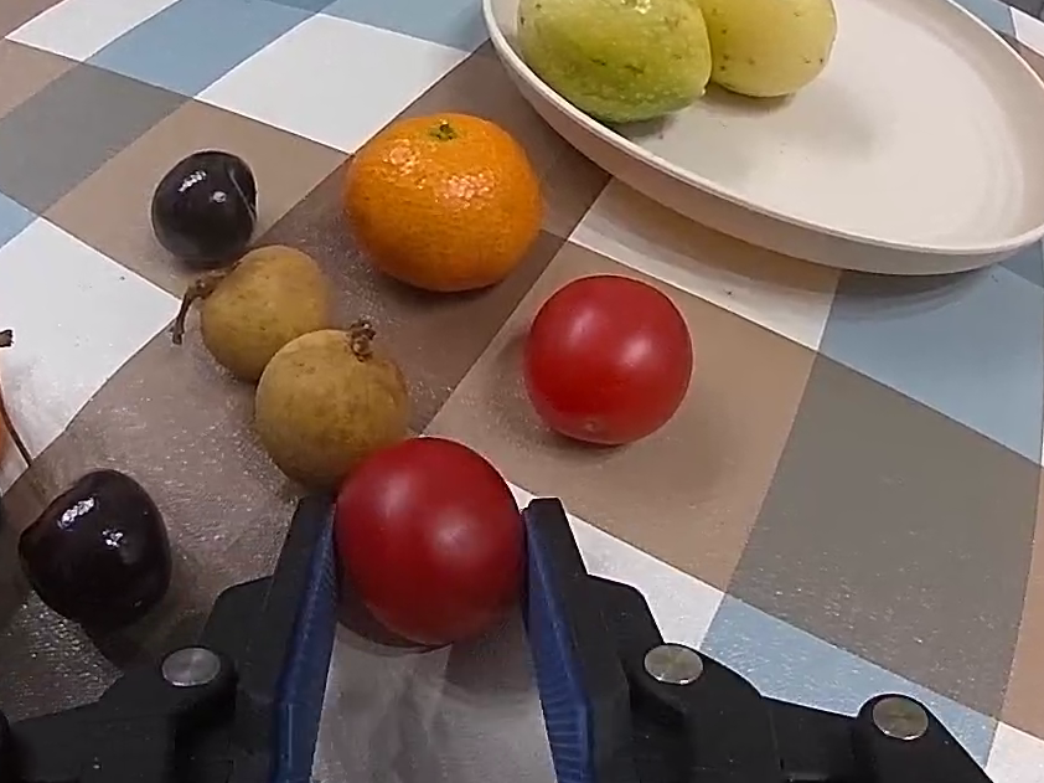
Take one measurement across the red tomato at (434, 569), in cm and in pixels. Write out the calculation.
Physical size ≈ 3.2 cm
Opposite edges: (414, 437), (446, 645)
Size in pixels = √((446 - 414)² + (645 - 437)²) = 210 px
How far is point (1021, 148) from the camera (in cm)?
18.7
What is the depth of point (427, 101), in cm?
21.9
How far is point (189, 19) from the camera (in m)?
0.27
